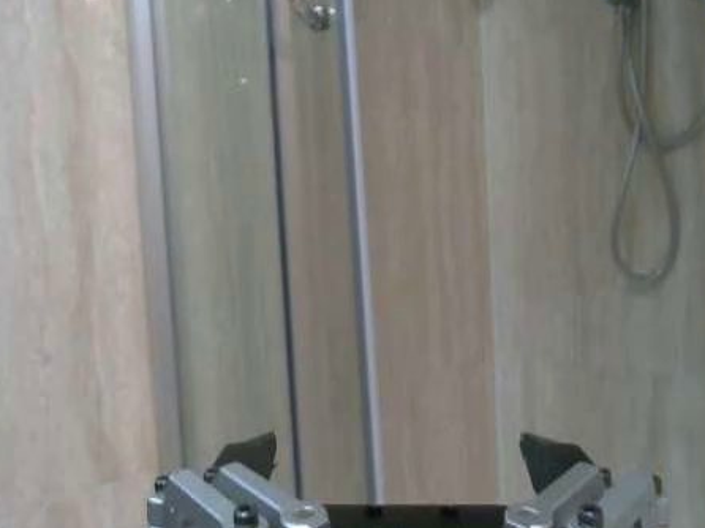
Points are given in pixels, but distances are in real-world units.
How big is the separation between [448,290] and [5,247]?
89.1 cm

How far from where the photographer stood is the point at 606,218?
1.10 meters

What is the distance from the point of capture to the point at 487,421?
1.34 meters

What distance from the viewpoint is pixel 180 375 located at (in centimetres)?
82.4

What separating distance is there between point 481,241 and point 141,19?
2.862 feet

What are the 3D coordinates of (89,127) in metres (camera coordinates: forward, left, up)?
(0.790, 0.396, 0.154)

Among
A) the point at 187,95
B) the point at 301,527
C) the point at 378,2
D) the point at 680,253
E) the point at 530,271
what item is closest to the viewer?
the point at 301,527

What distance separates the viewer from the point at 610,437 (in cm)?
110.8

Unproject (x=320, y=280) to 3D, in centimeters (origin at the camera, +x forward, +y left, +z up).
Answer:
(102.0, 6.6, -2.4)

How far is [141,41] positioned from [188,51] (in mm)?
72

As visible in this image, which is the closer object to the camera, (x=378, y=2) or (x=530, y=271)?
(x=378, y=2)

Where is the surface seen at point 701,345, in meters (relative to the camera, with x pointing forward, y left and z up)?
(0.961, -0.668, -0.117)

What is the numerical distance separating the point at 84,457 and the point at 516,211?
1002mm

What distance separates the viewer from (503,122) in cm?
129.6

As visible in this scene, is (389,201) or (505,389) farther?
(505,389)

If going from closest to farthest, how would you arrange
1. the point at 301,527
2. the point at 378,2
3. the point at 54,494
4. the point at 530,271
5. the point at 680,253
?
the point at 301,527 < the point at 54,494 < the point at 680,253 < the point at 378,2 < the point at 530,271

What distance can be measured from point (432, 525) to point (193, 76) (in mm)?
824

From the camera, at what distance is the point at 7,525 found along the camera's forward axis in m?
0.72

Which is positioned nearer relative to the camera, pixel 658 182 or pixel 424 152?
pixel 658 182

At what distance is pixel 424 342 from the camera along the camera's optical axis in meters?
1.21

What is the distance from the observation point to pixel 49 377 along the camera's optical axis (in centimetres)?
75.3

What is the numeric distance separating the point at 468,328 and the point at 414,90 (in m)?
0.46

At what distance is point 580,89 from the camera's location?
1129 mm
